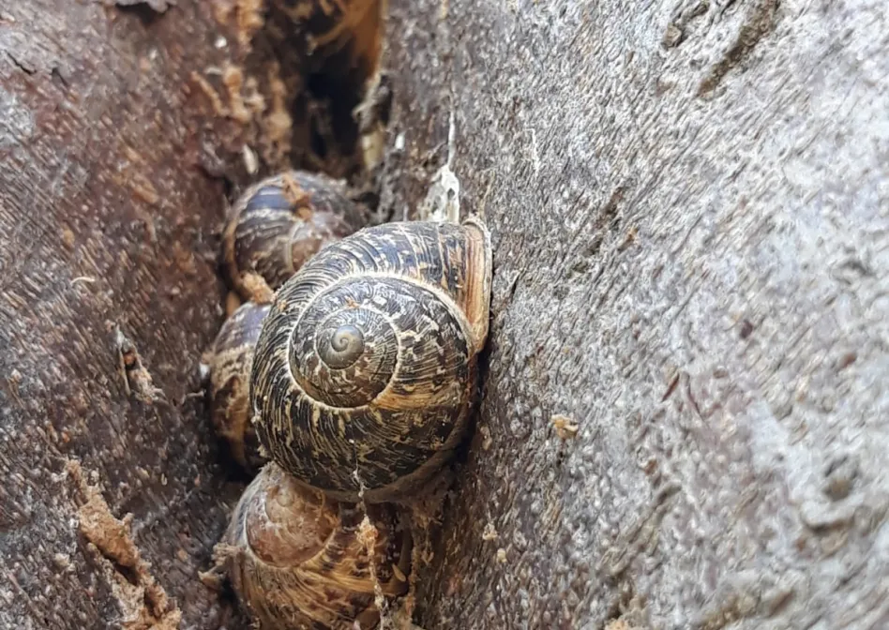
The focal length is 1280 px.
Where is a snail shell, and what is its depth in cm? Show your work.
Location: (374, 357)
Endpoints: (307, 484), (444, 225)
Size in the image = sqrt((444 - 307)^2 + (484 - 225)^2) = 293 px
Actual size ≈ 3.0 cm
Depth = focal length * actual size / size in the image = 1280 * 3.0 / 293 = 13.1 cm
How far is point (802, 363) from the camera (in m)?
0.107
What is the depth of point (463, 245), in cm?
13.8
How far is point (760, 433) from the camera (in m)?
0.108
